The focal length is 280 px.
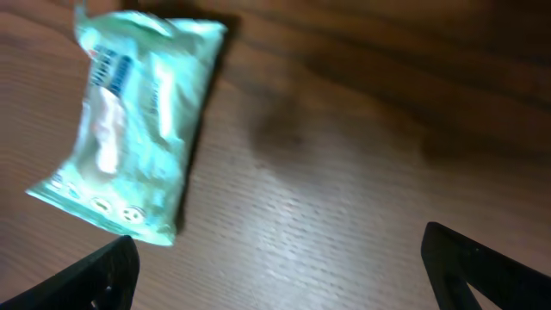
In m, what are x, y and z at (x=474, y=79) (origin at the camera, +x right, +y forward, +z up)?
(0.082, 0.113, 0.030)

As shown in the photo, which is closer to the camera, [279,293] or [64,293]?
[64,293]

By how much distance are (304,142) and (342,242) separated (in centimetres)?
5.4

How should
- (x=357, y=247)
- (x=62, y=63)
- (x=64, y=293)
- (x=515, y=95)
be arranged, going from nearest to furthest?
(x=64, y=293)
(x=515, y=95)
(x=357, y=247)
(x=62, y=63)

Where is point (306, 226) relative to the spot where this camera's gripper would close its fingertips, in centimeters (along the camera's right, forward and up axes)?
(1.8, 5.1, -0.3)

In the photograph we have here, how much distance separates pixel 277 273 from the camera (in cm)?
15.5

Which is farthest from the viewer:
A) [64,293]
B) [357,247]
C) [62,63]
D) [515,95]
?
[62,63]

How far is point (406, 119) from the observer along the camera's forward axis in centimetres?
12.3

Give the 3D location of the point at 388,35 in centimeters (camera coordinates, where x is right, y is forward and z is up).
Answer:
(5.0, 11.9, 5.1)

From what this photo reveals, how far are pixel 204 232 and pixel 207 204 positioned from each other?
0.058ft

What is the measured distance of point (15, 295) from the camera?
0.231 meters

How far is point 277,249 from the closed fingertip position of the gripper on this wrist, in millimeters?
61

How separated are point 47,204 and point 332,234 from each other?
202mm

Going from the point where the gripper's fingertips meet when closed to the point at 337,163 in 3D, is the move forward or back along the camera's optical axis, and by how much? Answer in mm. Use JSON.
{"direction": "forward", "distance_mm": 40}

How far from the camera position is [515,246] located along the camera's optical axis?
0.119 meters

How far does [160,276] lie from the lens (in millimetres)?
181

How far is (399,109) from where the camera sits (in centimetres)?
12.3

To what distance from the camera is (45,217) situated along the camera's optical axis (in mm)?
203

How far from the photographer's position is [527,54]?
0.350 ft

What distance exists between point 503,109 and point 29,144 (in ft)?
0.909

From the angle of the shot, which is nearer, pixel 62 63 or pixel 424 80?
pixel 424 80

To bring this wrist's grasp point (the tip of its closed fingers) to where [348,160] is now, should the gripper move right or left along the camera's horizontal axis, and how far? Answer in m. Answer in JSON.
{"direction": "right", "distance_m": 0.036}

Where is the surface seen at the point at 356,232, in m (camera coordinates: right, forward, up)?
(0.042, 0.138, -0.039)

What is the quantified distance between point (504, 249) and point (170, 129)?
0.159 meters

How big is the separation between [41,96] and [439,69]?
233 millimetres

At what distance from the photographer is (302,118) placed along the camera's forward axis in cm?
13.6

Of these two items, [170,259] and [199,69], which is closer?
[199,69]
